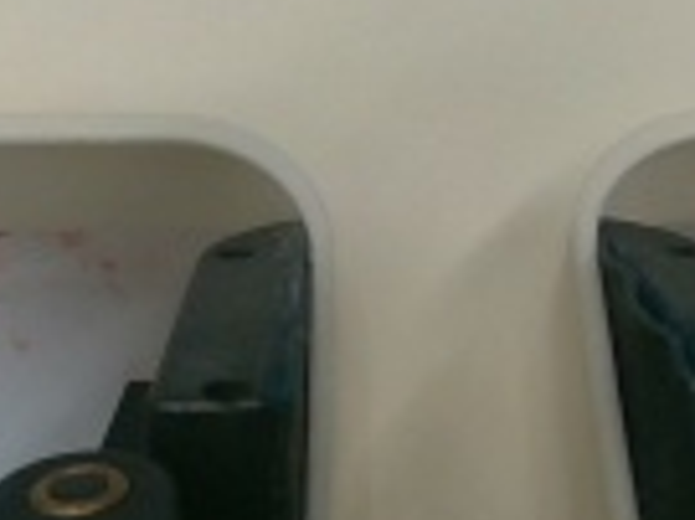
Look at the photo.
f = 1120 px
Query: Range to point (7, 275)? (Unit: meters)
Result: 0.161 meters
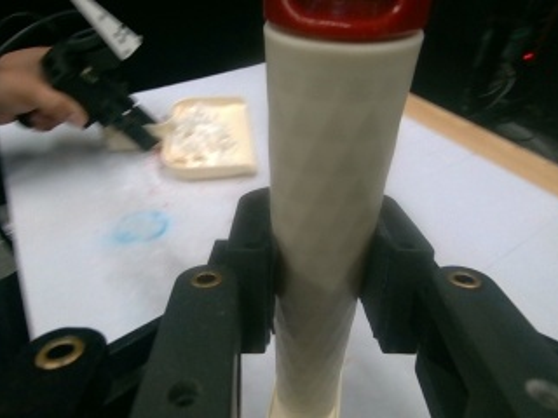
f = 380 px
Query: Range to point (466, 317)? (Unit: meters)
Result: 0.060 meters
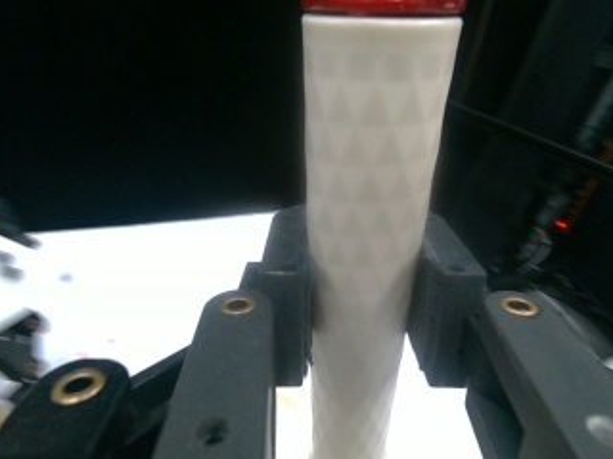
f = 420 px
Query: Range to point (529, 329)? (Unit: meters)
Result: 0.064 meters
